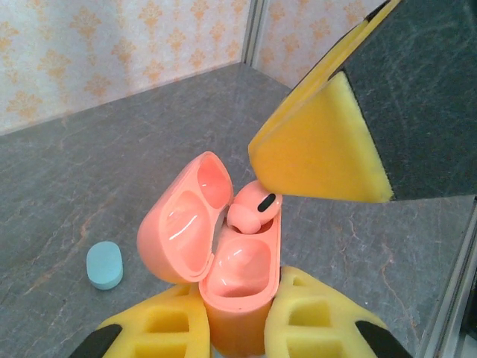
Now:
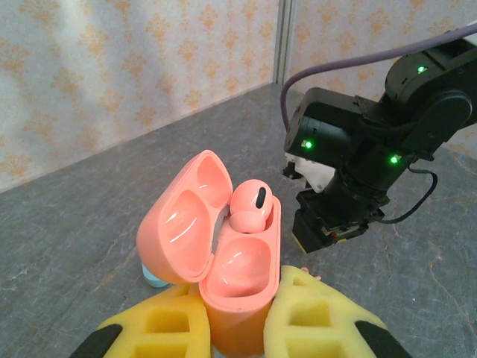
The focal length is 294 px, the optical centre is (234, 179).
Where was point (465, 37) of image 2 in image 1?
moved
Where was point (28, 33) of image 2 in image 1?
out of view
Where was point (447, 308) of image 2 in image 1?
[395, 311]
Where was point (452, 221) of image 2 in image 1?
[403, 224]
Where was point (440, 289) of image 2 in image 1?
[389, 292]
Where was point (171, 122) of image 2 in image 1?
[127, 95]
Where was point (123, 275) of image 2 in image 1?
[63, 274]
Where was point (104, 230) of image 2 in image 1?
[42, 220]
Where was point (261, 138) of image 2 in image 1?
[225, 123]
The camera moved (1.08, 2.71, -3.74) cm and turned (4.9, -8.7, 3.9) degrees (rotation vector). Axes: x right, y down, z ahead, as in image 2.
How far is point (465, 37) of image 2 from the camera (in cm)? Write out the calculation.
In image 1: it moved, so can't triangulate
Depth by eye ≈ 23.6 cm
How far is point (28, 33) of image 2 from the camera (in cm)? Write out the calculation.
In image 1: out of view, so can't triangulate
Depth by eye ≈ 48.5 cm
